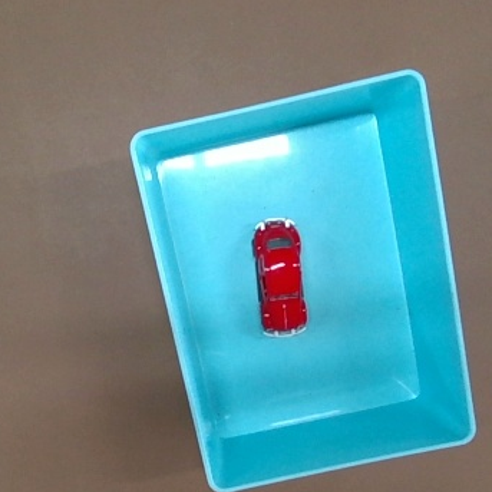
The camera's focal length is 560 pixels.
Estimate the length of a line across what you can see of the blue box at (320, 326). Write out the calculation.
Actual size: about 32.2 cm
Edge pixels: (274, 102), (349, 466)
Size in the image = sqrt((349 - 274)^2 + (466 - 102)^2) = 372 px
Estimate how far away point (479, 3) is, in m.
0.520
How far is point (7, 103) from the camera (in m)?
0.541
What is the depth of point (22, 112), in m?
0.542
